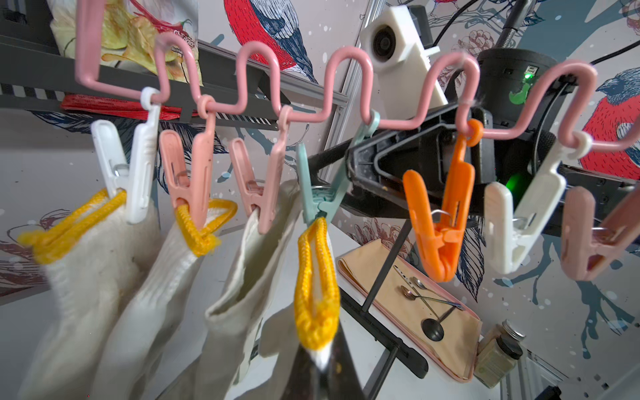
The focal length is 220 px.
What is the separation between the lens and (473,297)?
27.16 inches

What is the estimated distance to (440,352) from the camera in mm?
516

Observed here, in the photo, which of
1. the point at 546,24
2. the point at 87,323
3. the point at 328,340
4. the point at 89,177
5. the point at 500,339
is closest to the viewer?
the point at 328,340

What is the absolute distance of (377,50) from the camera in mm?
172

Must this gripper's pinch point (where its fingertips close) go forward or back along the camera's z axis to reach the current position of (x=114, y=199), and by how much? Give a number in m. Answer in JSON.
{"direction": "forward", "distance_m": 0.035}

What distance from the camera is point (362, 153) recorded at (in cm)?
11.5

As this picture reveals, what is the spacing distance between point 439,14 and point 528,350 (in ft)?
3.00

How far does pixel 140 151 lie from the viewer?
130mm

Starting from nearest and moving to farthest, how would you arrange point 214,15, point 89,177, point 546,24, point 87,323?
point 87,323 → point 89,177 → point 214,15 → point 546,24

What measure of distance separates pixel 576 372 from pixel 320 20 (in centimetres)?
109.6

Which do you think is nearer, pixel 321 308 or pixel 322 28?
pixel 321 308

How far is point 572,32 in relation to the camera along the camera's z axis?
0.49 metres

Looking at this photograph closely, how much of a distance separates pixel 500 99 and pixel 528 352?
78.2 cm

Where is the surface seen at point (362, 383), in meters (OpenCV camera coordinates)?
(0.081, 0.327, 0.415)

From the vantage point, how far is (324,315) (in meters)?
0.07

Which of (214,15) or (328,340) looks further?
(214,15)

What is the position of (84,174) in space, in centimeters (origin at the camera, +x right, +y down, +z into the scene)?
(-42.0, -3.5, 40.2)

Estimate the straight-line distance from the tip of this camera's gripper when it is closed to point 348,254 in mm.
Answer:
623

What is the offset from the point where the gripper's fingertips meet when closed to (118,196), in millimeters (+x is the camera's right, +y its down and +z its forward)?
(-118, -50, 37)

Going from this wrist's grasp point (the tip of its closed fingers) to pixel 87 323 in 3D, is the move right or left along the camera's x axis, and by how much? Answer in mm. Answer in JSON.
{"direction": "left", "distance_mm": 115}

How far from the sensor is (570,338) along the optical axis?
57.1 cm

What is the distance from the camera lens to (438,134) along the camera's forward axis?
0.13m

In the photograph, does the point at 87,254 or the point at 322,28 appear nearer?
the point at 87,254

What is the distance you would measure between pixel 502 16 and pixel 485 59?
56.9 centimetres

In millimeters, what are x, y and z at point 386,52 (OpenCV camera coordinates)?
(51, -101, 169)

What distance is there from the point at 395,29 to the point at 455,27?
643 millimetres

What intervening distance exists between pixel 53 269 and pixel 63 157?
41.8 centimetres
